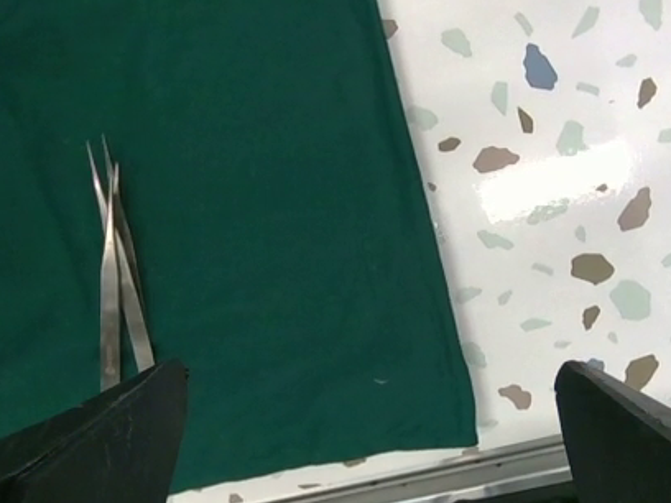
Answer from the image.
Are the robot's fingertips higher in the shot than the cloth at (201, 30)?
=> No.
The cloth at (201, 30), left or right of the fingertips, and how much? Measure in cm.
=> About 7.7 centimeters to the left.
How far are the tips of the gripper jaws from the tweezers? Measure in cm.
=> I'd put it at 22.5 centimeters.
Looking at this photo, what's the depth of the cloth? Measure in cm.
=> Looks like 28.7 centimeters.
